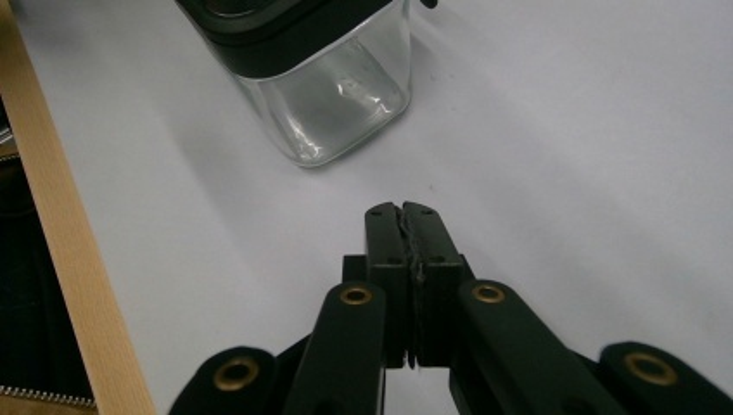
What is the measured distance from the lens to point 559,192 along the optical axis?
0.537 ft

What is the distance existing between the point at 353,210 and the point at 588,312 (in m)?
0.104

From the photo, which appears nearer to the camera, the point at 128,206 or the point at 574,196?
the point at 574,196

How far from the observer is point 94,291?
0.178m

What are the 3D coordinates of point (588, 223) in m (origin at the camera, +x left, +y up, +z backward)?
(-0.093, -0.007, -0.157)

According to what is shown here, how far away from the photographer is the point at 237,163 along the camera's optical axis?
0.632ft

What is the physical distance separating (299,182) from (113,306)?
10.3 cm

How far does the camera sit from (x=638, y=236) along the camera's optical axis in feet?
0.499

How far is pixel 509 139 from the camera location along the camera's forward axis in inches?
6.97

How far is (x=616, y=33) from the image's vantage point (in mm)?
192

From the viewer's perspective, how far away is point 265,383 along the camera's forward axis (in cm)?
5.1

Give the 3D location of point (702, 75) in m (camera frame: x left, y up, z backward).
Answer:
(-0.159, 0.062, -0.177)

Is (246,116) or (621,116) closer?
(621,116)

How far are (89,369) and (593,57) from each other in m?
0.279

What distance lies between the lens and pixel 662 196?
0.157 metres

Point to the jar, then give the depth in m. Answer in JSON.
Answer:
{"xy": [337, 95], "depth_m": 0.192}

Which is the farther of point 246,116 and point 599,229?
point 246,116

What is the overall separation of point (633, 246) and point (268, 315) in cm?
15.3
